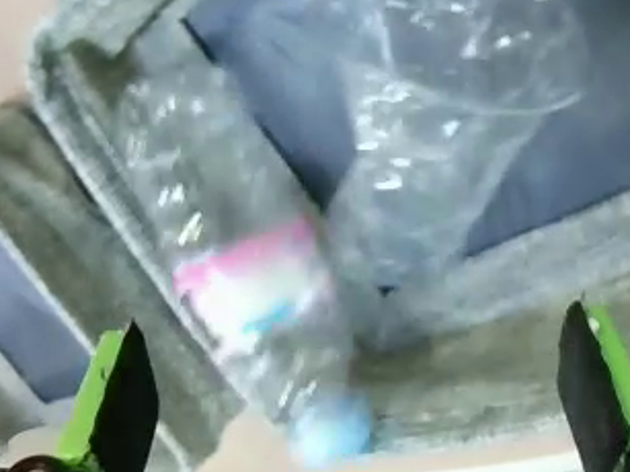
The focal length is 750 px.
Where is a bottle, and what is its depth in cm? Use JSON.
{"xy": [224, 208], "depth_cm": 33.8}
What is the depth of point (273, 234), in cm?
34.3
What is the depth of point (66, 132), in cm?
29.7
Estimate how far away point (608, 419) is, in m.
0.109
